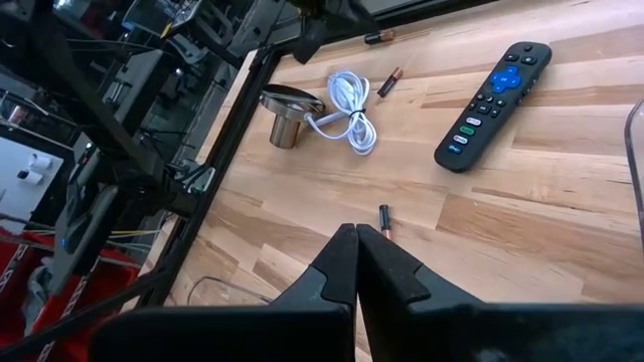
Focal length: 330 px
Between pixel [18, 246] and pixel [284, 44], the object deeper in the scene is pixel [18, 246].
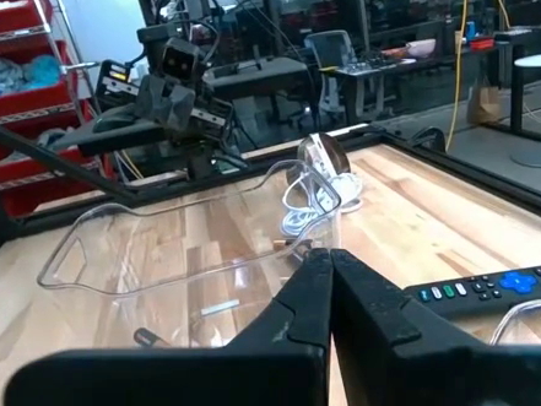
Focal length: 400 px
Between pixel [37, 173] and pixel [509, 21], the object deeper in the scene is pixel [509, 21].
